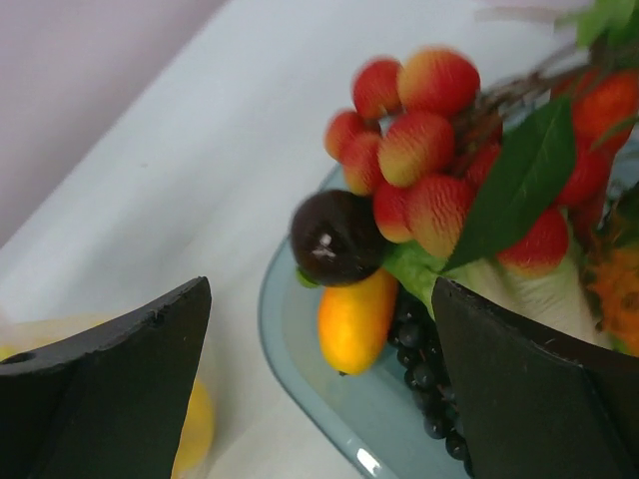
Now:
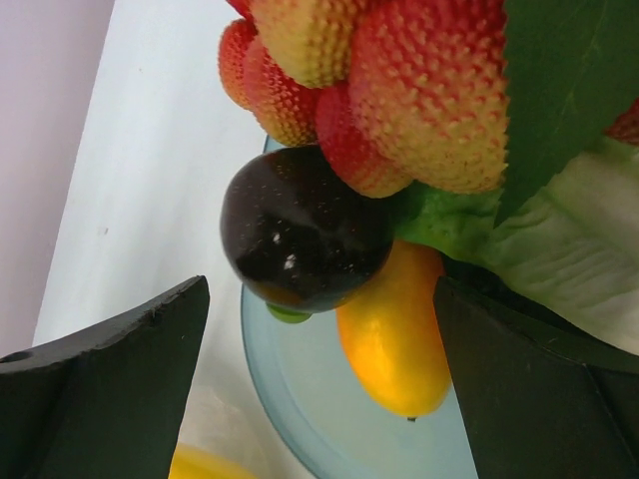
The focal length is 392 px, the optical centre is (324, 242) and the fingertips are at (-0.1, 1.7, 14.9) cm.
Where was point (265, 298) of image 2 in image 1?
[301, 266]
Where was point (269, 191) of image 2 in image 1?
[331, 211]
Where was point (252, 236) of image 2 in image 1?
[311, 229]
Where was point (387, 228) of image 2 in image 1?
[382, 258]
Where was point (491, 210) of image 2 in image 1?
[438, 271]
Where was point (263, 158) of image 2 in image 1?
[332, 191]
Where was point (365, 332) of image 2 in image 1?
[341, 310]
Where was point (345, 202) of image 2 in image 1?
[372, 235]
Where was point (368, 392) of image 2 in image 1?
[322, 347]
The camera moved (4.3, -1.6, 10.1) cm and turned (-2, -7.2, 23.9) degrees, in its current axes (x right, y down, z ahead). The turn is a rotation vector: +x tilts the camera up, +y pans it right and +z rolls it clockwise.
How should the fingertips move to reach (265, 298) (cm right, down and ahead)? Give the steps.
Match in image 1: (301, 266)
Lens distortion: small
Corrected for the turn = (301, 266) rotated by (2, 7.2, -23.9) degrees = (358, 250)
Shift in x = 358 - 265 = 93 px
Pixels from centre = 358 - 324 = 34 px
Depth = (focal length · move right - pixels from centre · move ahead) / shift = (392 · 4.3 - 34 · 10.1) / 93 = (1685.6 - 343.4) / 93 = 1342.2 / 93 = 14.4 cm
Right of the camera = (x - centre x) · depth / focal length = (265 - 324) · 14.4 / 392 = -2.2 cm
Down from the camera = (y - centre y) · depth / focal length = (298 - 242) · 14.4 / 392 = 2.1 cm
Offset = (right, down, depth) - fingertips = (-2.2, 2.1, 14.4) - (-0.1, 1.7, 14.9) = (-2.1, 0.4, -0.5) cm
Would the fingertips close on that exact spot? maybe
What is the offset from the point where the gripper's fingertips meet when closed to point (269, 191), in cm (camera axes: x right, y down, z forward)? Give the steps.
Match in image 1: (331, 211)
Lens distortion: small
Corrected for the turn = (331, 211) rotated by (2, 7.2, -23.9) degrees = (363, 187)
Shift in x = 363 - 269 = 94 px
Pixels from centre = 363 - 324 = 39 px
Depth = (focal length · move right - pixels from centre · move ahead) / shift = (392 · 4.3 - 39 · 10.1) / 94 = (1685.6 - 393.9) / 94 = 1291.7 / 94 = 13.7 cm
Right of the camera = (x - centre x) · depth / focal length = (269 - 324) · 13.7 / 392 = -1.9 cm
Down from the camera = (y - centre y) · depth / focal length = (191 - 242) · 13.7 / 392 = -1.8 cm
Offset = (right, down, depth) - fingertips = (-1.9, -1.8, 13.7) - (-0.1, 1.7, 14.9) = (-1.8, -3.5, -1.2) cm
Would the fingertips close on that exact spot? no
